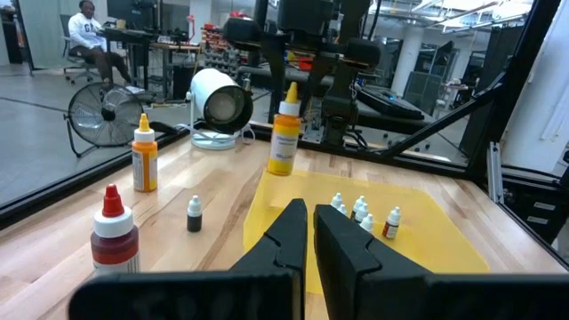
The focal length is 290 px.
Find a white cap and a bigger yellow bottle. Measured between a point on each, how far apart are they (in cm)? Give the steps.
White cap: pixel (194, 205), depth ≈ 39.3 cm
Bigger yellow bottle: pixel (287, 120), depth ≈ 37.3 cm
Difference across the image ≈ 17.1 cm
Depth difference = 39.3 - 37.3 = 2.0 cm
Total distance = sqrt(difference across the image^2 + depth difference^2) = sqrt(17.1^2 + 2.0^2) = 17.2 cm
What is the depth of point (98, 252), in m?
0.237
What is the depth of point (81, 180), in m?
0.454
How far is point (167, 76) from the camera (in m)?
3.519
